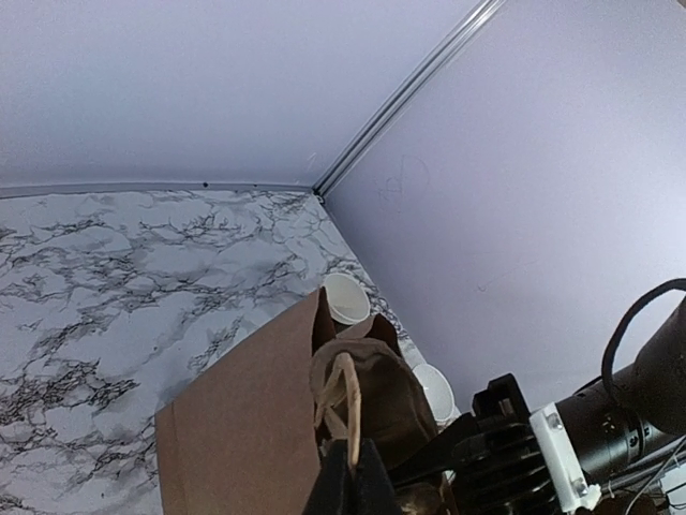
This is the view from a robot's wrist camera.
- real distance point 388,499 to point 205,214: 63.0 cm
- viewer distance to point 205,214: 61.6 cm
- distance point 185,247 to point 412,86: 59.8 cm
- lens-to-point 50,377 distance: 30.0 cm
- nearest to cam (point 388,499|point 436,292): Point 388,499
